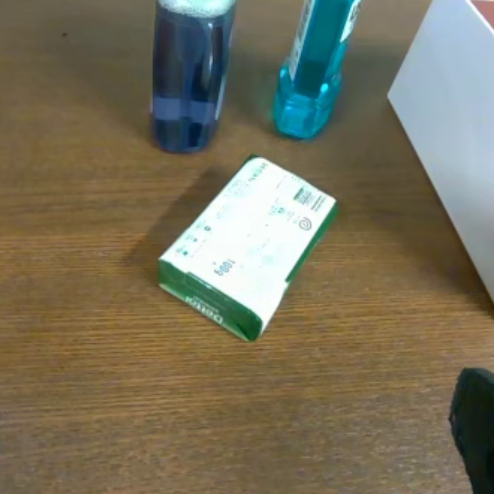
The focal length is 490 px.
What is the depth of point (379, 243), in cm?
28.0
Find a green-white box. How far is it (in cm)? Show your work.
Position in the image: (246, 244)
Endpoints: (200, 214), (296, 273)
Size in pixels = sqrt((296 - 200)^2 + (273 - 214)^2) = 113 px
Actual size: about 5.4 cm
Distance from the camera = focal length * actual size / size in pixels = 490 * 5.4 / 113 = 23.4 cm
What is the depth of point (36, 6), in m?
0.387
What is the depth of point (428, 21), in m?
0.312
